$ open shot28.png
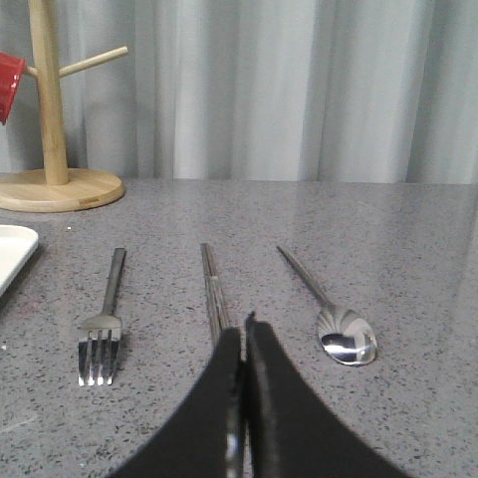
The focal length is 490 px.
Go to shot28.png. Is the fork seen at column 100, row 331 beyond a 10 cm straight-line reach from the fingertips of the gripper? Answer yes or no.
Yes

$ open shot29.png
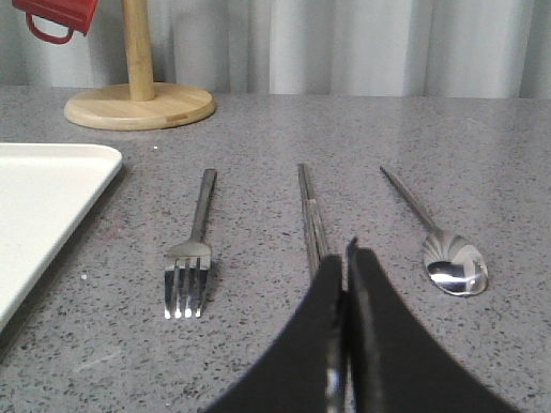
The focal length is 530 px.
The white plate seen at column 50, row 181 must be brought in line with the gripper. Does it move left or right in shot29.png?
Right

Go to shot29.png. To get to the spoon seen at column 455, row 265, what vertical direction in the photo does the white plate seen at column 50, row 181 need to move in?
Down

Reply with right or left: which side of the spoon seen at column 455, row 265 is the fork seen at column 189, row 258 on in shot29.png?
Left

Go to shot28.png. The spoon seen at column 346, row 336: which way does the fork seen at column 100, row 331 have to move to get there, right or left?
Right

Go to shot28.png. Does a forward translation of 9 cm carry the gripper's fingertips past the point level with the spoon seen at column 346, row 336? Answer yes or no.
No

